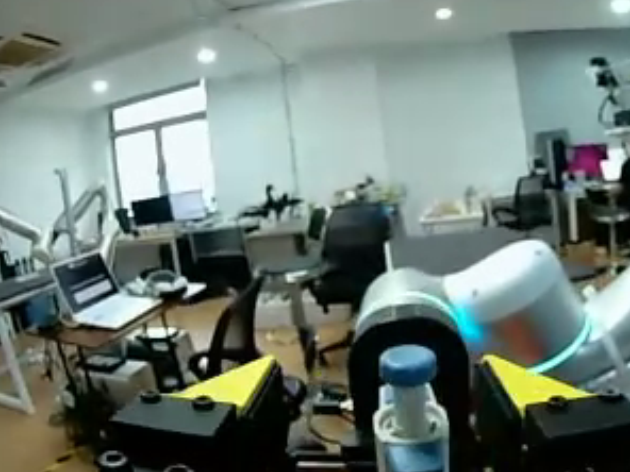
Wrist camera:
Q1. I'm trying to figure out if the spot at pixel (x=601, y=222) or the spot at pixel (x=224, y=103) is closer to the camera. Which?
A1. The spot at pixel (x=601, y=222) is in front.

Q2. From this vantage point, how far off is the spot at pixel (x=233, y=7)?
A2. 3.3 m or so.

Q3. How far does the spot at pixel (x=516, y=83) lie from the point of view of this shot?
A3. 4.5 m.

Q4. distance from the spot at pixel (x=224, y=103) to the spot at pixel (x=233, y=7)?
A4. Close to 1.9 m.

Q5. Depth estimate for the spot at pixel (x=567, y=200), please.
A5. About 4.1 m.

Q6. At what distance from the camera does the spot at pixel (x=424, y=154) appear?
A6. Estimated at 4.8 m.

